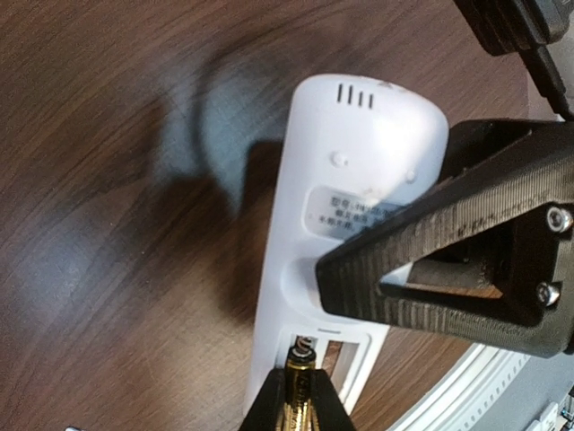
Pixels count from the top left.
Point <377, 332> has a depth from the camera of 8.6 centimeters.
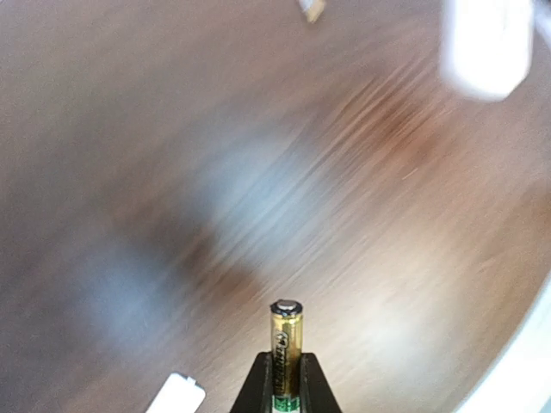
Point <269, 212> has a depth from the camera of 19.0 centimeters.
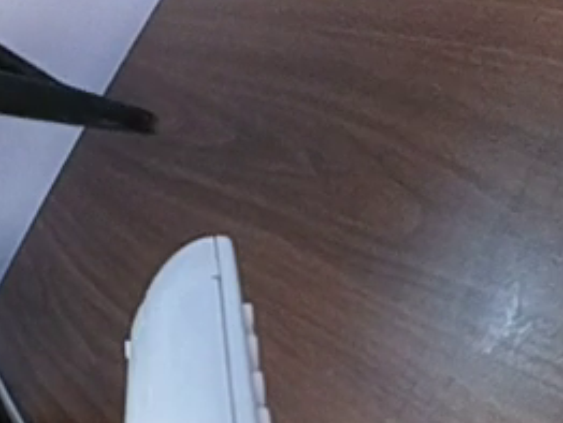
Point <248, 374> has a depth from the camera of 10.7 centimeters.
